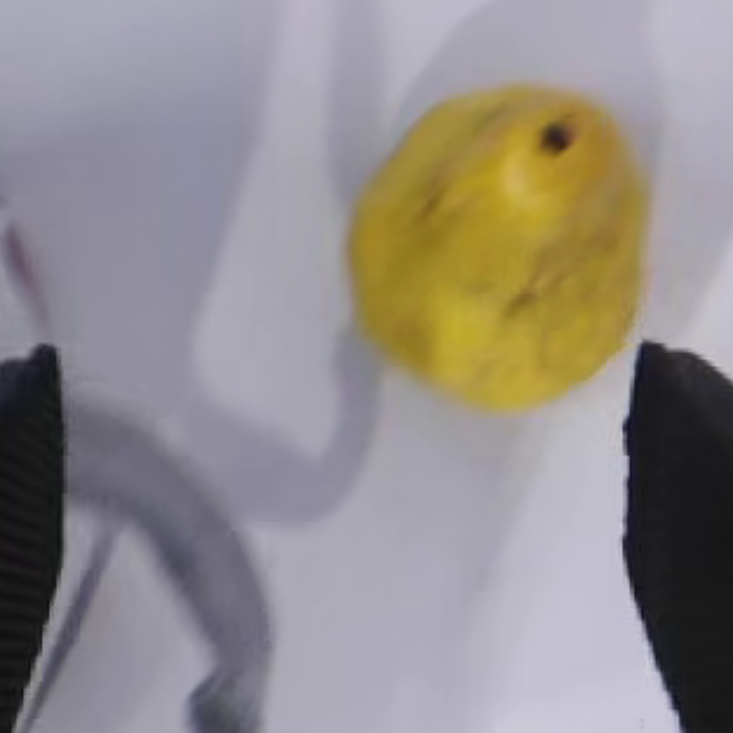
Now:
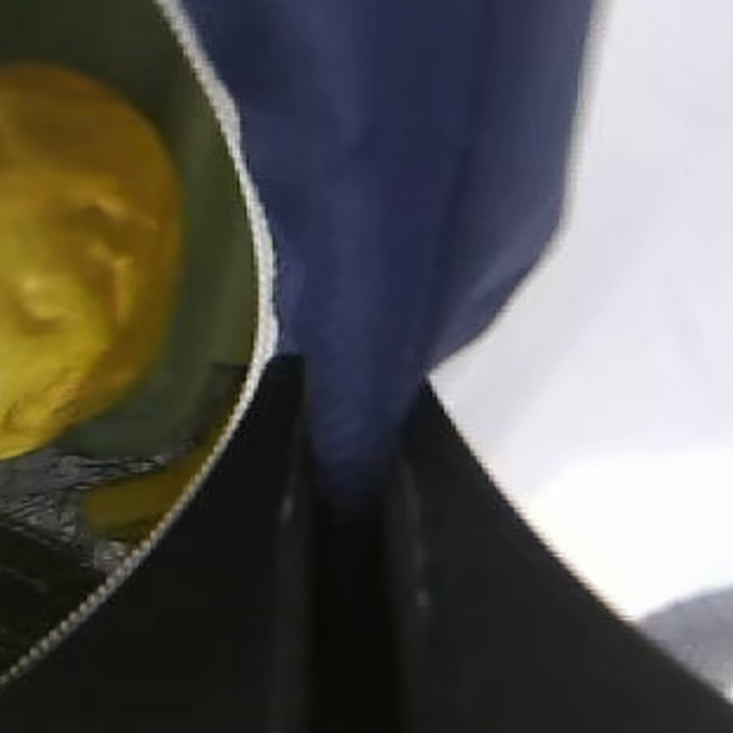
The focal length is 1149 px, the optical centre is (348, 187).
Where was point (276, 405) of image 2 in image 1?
on the gripper
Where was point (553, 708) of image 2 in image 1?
on the gripper
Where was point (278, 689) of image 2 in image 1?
on the gripper
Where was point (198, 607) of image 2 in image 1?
on the gripper
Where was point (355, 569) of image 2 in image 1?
on the gripper
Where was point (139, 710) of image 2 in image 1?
on the gripper
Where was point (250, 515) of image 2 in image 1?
on the gripper
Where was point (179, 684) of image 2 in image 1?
on the gripper
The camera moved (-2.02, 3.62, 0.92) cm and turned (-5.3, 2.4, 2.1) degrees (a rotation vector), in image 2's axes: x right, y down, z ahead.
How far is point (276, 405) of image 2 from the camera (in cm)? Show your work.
Same point in image 1: it moves with the camera, so can't triangulate
Depth: about 10.3 cm
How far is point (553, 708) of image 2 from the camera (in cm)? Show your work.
Same point in image 1: it moves with the camera, so can't triangulate
Depth: about 6.3 cm
